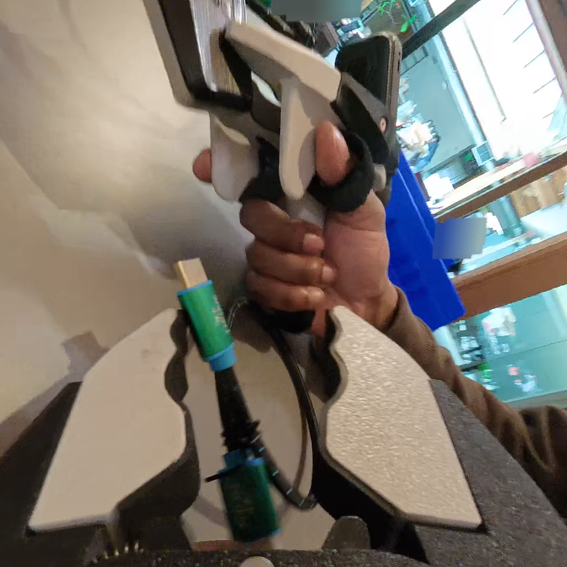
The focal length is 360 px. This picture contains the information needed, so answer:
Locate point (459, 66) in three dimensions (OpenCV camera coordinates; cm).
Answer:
(236.5, -282.7, 562.3)

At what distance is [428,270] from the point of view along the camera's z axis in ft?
1.425

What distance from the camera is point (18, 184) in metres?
0.152

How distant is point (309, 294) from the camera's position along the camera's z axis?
223 millimetres

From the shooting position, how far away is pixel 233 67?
0.166 meters

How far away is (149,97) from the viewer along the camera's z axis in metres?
0.267

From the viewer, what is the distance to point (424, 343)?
11.45 inches

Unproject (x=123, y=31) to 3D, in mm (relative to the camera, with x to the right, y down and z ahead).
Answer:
(-115, -172, 277)

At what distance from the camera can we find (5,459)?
0.204 ft

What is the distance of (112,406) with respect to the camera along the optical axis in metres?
0.077

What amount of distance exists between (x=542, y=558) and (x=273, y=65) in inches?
7.14

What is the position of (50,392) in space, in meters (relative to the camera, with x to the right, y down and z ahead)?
(-0.087, 0.042, 0.121)

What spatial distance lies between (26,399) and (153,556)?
0.100 m

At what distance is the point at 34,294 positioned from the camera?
13.4cm
